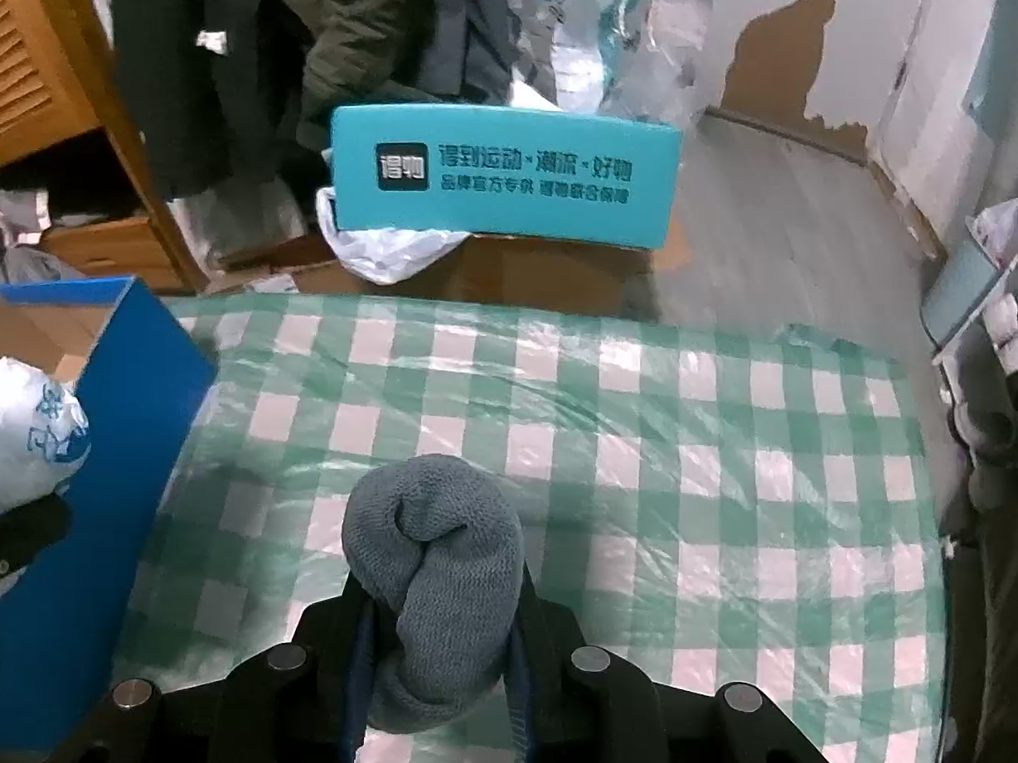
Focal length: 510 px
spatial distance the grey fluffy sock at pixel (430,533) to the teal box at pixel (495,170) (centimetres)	44
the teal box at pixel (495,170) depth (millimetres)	439
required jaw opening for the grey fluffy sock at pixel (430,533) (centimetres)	3
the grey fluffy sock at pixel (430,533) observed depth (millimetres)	96
